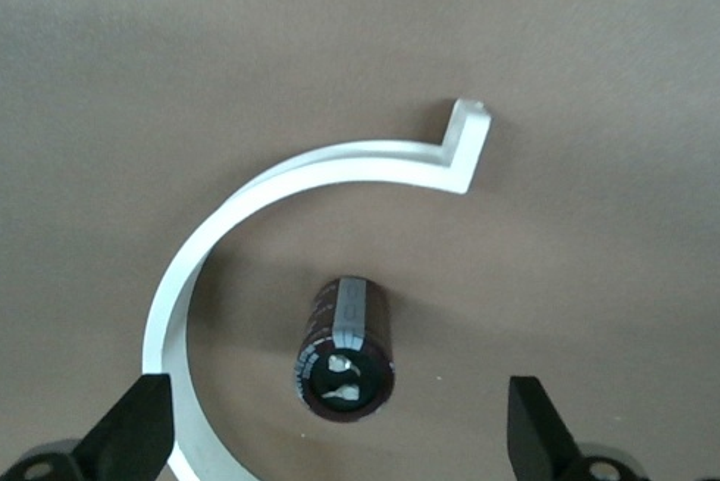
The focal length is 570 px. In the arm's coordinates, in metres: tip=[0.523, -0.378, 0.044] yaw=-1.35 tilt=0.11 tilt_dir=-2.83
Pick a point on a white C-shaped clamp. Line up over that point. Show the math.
White C-shaped clamp: pixel (253, 202)
Where the gripper would land: (341, 404)
Offset right in the image ≈ -0.026 m
Offset up in the image ≈ 0.056 m
Image right, in the arm's axes = (cos(yaw), sin(yaw)) = (cos(-1.35), sin(-1.35)) = (0.219, -0.976)
Image up, in the arm's axes = (-sin(yaw), cos(yaw)) = (0.976, 0.219)
Move = offset right × image right + offset up × image up = -0.026 × (0.219, -0.976) + 0.056 × (0.976, 0.219) = (0.049, 0.038) m
Goal = tip + move = (0.523, -0.378) + (0.049, 0.038) = (0.572, -0.340) m
Length of the move = √(0.049² + 0.038²) = 0.062 m
Lined up before moving (within 0.02 m)? 0.062 ≥ 0.02, so no
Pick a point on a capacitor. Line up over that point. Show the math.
Capacitor: pixel (343, 347)
Where the gripper would land: (341, 404)
Offset right in the image ≈ 0.001 m
Offset up in the image ≈ 0.018 m
Image right, in the arm's axes = (cos(yaw), sin(yaw)) = (cos(-1.35), sin(-1.35)) = (0.219, -0.976)
Image up, in the arm's axes = (-sin(yaw), cos(yaw)) = (0.976, 0.219)
Move = offset right × image right + offset up × image up = 0.001 × (0.219, -0.976) + 0.018 × (0.976, 0.219) = (0.018, 0.003) m
Goal = tip + move = (0.523, -0.378) + (0.018, 0.003) = (0.541, -0.375) m
Length of the move = √(0.018² + 0.003²) = 0.018 m
Lined up before moving (within 0.02 m)? 0.018 < 0.02, so yes
